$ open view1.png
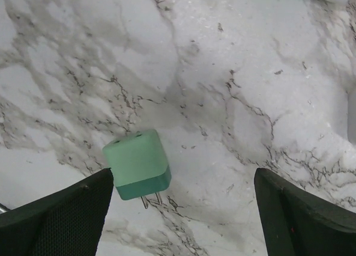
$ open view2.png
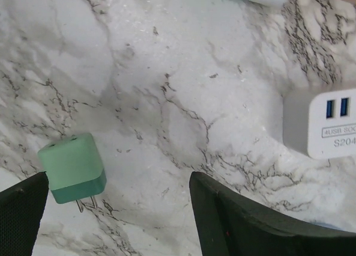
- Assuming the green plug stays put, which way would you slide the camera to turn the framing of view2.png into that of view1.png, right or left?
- Left
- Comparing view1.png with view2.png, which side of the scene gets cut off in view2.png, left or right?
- Left
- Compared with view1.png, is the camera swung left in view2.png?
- No
